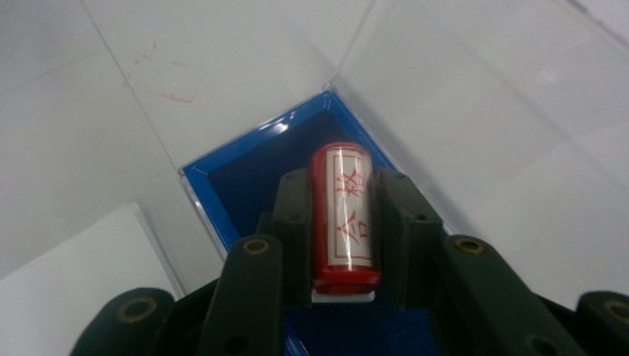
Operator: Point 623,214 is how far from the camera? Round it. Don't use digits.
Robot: sixteen centimetres
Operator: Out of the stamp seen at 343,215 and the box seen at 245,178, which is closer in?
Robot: the stamp
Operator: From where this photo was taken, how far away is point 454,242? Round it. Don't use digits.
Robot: seven centimetres
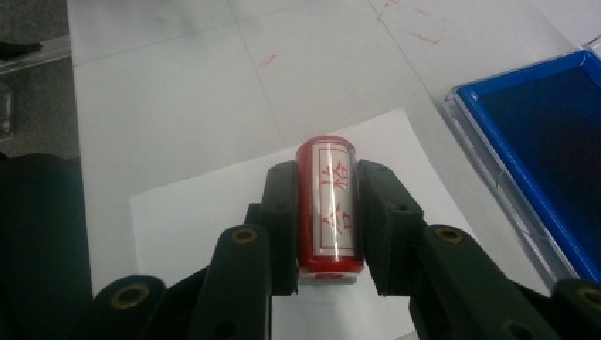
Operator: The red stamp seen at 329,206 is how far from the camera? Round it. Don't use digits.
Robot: nine centimetres
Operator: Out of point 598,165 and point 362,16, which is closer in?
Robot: point 598,165
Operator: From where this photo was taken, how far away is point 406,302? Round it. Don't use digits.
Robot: fourteen centimetres
